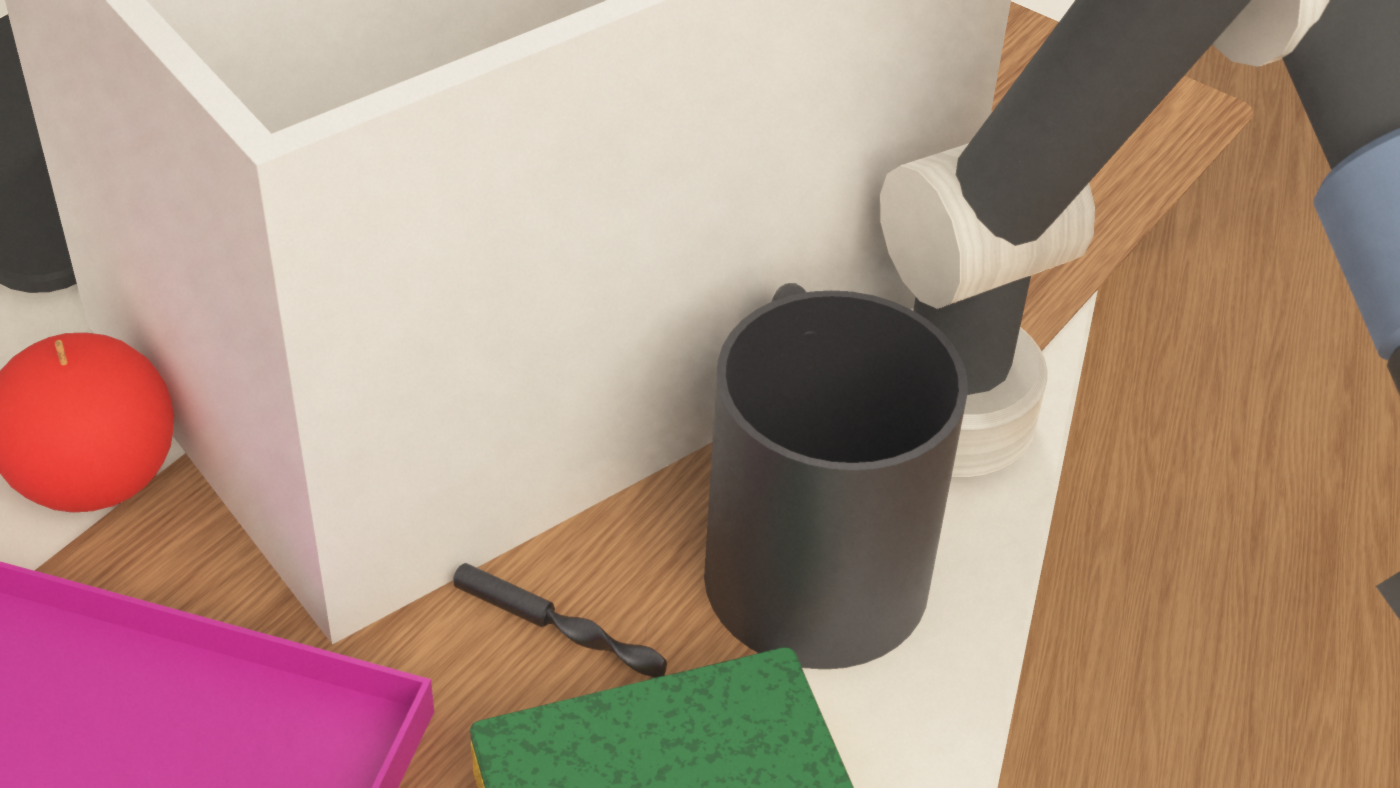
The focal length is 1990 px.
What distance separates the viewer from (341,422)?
64.0 centimetres

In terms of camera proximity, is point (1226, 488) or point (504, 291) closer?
point (504, 291)

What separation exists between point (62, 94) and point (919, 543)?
1.100ft

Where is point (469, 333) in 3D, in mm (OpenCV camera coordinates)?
(-76, -20, 653)

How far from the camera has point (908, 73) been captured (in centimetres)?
71.7

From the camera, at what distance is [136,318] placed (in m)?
0.744

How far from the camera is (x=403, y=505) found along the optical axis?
0.687 meters

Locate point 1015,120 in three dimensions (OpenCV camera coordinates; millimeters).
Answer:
(102, -89, 646)

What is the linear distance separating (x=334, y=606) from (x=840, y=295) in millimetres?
208

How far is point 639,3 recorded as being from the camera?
2.009 feet

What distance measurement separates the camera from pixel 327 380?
624 mm

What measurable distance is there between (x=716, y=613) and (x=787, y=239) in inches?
5.50

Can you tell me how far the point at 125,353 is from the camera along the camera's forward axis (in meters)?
0.729

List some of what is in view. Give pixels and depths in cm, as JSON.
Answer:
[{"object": "mug", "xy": [818, 521], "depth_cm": 65.3}]

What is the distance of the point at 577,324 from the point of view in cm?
68.6

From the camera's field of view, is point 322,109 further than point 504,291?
Yes

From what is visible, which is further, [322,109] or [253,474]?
[322,109]

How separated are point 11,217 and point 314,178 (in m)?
0.336
